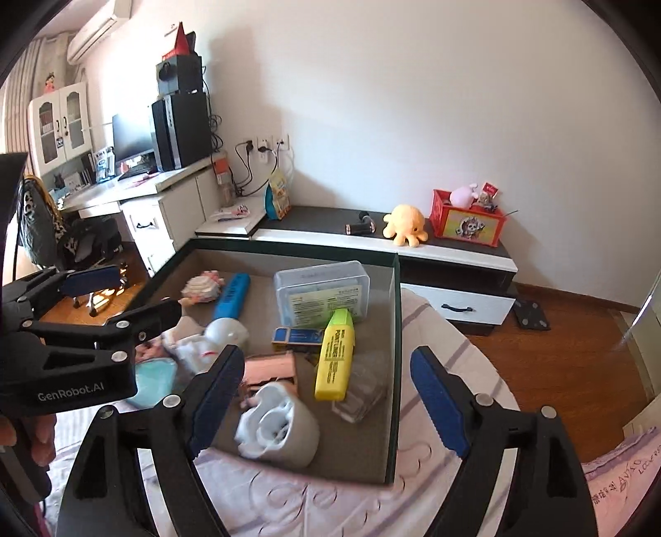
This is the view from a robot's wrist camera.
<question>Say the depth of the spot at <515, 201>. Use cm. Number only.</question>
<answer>103.3</answer>
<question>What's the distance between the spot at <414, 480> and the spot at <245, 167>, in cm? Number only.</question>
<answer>141.8</answer>
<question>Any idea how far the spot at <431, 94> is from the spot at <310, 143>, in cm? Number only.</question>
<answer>64.1</answer>
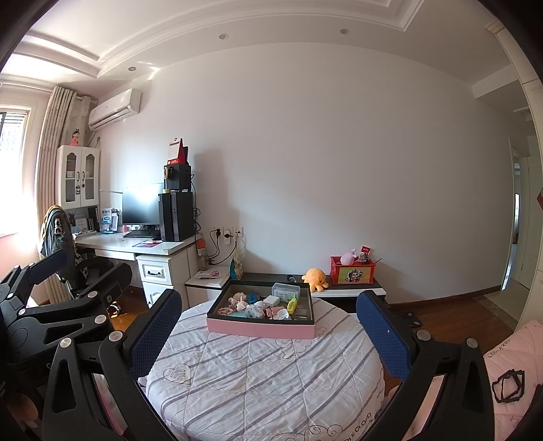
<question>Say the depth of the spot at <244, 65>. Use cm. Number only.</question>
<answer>151.4</answer>
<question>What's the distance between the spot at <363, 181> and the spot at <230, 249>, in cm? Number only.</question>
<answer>125.5</answer>
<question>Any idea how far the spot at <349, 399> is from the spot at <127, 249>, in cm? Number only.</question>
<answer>159.3</answer>
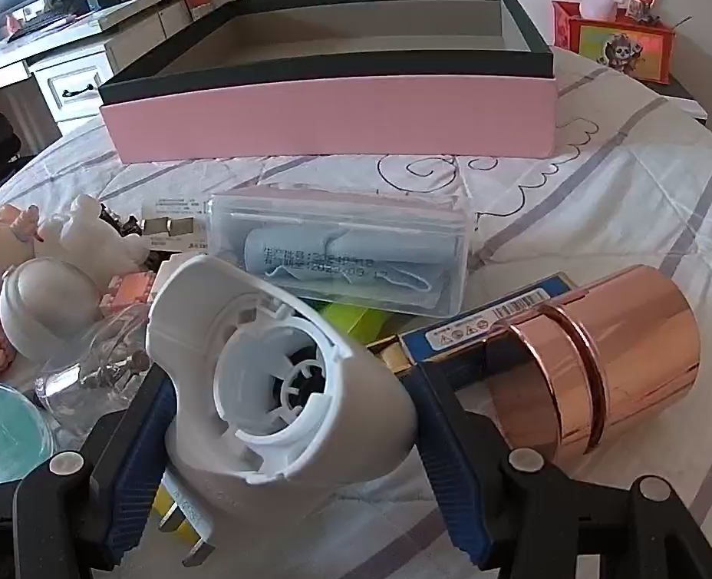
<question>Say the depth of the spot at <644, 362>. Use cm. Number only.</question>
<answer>10.7</answer>
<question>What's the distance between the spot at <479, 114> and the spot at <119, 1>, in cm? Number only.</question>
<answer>129.2</answer>
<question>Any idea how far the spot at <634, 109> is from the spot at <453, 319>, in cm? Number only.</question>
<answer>24.0</answer>
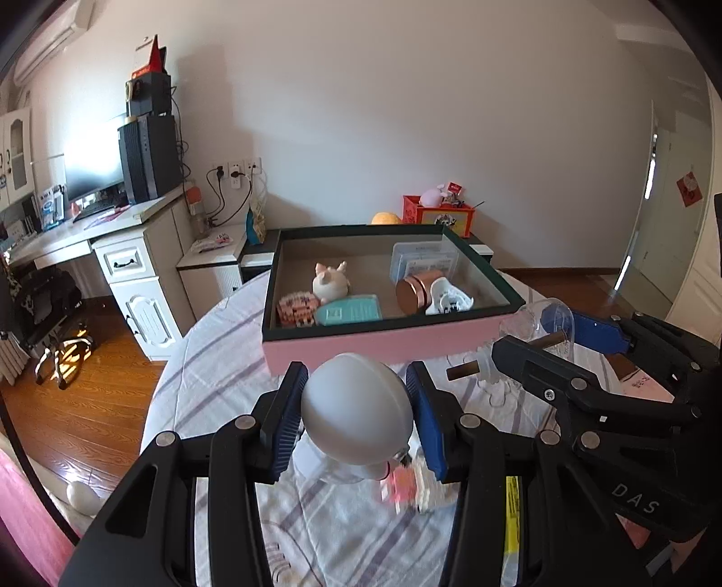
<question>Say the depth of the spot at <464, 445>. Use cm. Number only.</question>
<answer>6.9</answer>
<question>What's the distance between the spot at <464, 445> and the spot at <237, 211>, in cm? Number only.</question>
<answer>146.8</answer>
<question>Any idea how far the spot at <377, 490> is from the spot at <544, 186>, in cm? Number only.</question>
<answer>204.6</answer>
